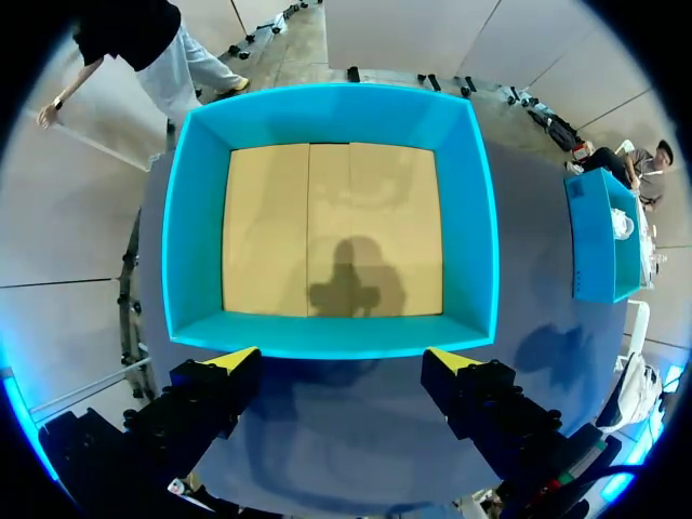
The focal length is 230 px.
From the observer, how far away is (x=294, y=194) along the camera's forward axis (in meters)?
0.337

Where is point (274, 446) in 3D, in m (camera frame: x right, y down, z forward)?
(-0.141, 0.369, 0.342)

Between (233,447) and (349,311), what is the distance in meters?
0.420

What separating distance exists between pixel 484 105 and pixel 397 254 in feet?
5.508

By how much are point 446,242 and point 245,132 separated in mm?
353

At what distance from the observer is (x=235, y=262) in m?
0.337

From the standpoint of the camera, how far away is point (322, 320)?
0.318m

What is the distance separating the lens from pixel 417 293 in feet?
1.113

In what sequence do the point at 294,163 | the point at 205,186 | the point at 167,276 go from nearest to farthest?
1. the point at 167,276
2. the point at 205,186
3. the point at 294,163

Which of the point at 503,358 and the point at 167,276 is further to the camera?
the point at 503,358

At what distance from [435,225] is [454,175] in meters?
0.089

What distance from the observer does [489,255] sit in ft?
0.698

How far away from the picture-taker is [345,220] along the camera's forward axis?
338 mm

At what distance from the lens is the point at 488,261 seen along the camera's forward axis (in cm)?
21.6

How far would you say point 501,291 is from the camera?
0.345 metres

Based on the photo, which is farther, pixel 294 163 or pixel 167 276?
pixel 294 163

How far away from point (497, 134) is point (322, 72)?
1.236 metres

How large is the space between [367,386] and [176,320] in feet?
0.996

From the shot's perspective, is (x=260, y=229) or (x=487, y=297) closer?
(x=487, y=297)

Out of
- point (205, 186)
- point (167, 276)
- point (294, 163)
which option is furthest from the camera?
point (294, 163)

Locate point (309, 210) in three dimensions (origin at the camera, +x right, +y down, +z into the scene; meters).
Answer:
(-0.051, -0.083, 0.338)

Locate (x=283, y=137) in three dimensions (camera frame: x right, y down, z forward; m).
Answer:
(-0.095, -0.202, 0.315)

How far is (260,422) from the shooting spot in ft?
1.122
